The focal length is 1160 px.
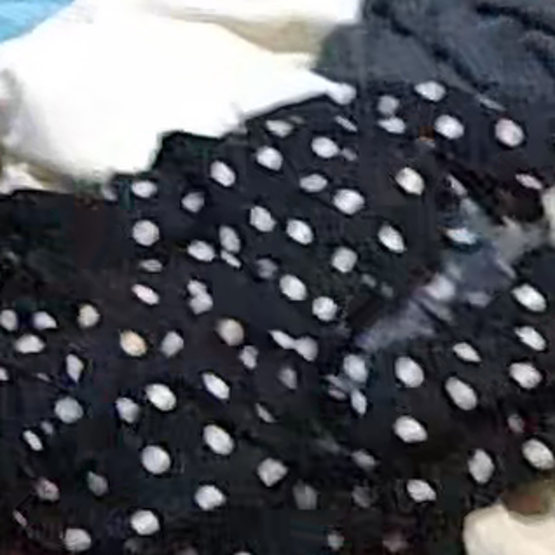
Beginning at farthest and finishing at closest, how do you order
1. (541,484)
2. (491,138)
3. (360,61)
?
(360,61) > (491,138) > (541,484)

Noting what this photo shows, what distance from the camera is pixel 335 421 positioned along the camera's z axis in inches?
19.55

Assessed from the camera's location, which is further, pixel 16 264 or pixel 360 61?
pixel 360 61

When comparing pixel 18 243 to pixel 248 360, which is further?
pixel 18 243

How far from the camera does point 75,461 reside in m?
0.49

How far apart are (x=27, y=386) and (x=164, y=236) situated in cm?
10.1

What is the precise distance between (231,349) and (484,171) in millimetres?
145

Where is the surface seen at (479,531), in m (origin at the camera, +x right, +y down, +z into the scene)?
(0.083, 0.105, 0.478)

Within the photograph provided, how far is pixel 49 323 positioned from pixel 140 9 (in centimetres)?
27.6

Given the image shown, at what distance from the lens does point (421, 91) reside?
1.874ft

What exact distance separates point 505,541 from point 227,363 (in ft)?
0.45

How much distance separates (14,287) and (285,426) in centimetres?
15.5

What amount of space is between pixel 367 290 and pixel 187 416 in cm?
9.7

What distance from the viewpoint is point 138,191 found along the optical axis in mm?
574

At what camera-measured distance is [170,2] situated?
73.3 cm

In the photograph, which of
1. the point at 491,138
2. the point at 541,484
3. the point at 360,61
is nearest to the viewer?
the point at 541,484

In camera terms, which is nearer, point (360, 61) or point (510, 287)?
point (510, 287)

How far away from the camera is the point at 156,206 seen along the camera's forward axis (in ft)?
1.86

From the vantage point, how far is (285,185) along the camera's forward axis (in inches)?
21.53

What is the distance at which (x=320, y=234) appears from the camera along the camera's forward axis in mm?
526

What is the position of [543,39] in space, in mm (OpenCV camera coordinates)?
(135, -121, 600)

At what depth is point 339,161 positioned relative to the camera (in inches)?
21.81

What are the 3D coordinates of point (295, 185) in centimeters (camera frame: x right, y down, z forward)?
(0.8, -4.3, 54.4)
